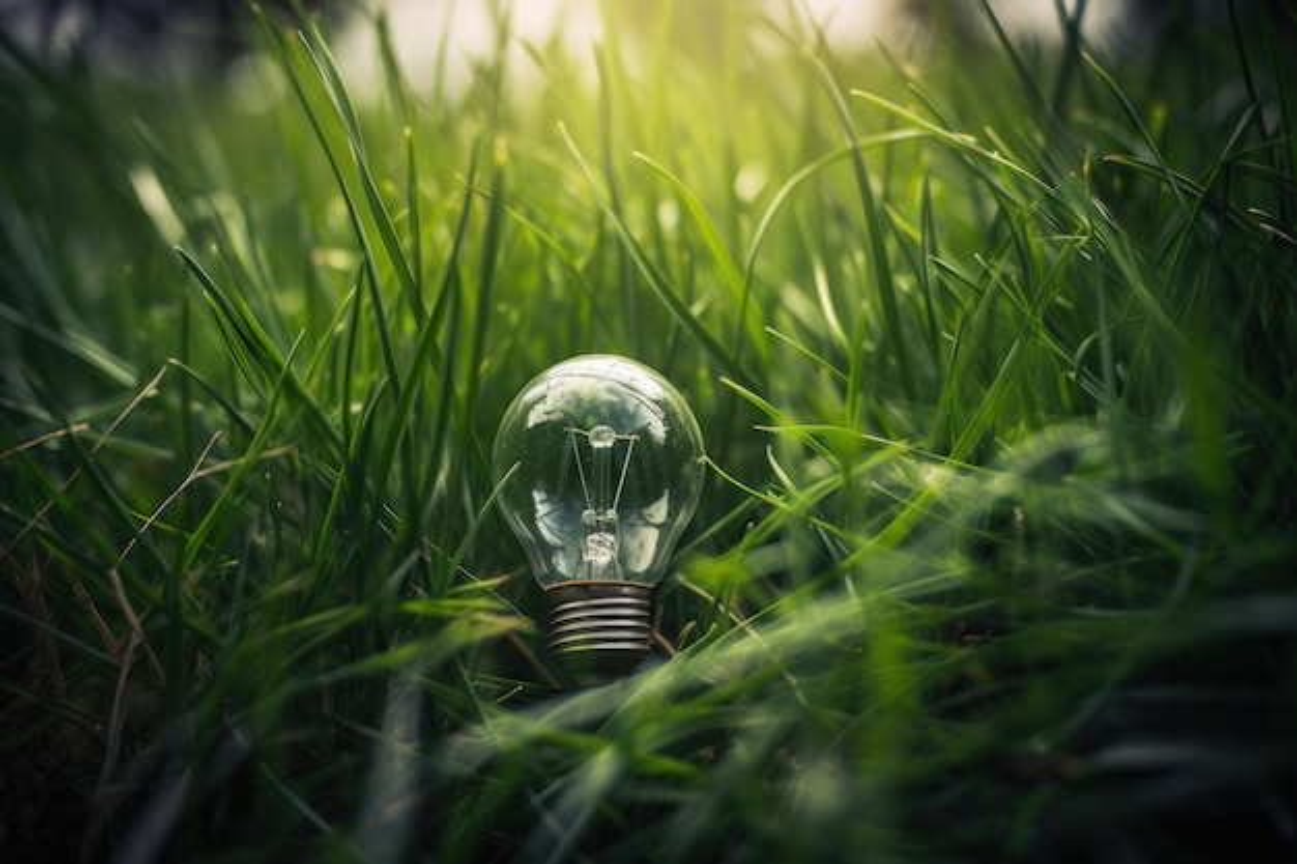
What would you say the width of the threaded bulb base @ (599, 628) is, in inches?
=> 1.0 inches
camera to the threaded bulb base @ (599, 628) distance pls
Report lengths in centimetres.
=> 36.2 centimetres
